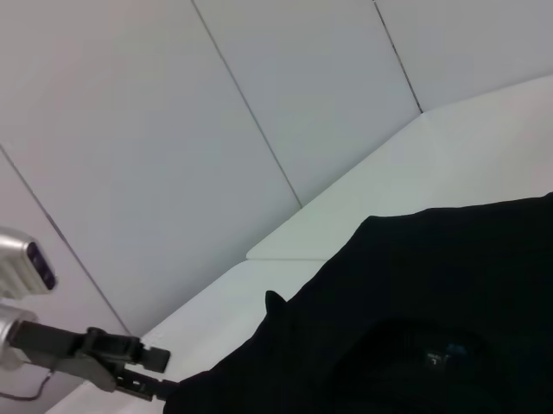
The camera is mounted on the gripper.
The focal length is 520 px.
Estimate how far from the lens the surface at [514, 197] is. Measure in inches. About 24 inches
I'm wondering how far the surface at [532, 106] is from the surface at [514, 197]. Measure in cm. About 34 centimeters
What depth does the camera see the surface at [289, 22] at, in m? About 1.01 meters
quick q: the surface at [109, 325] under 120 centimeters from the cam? Yes
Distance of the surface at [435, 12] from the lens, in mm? About 1063 millimeters
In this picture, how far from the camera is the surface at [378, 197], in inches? About 33 inches
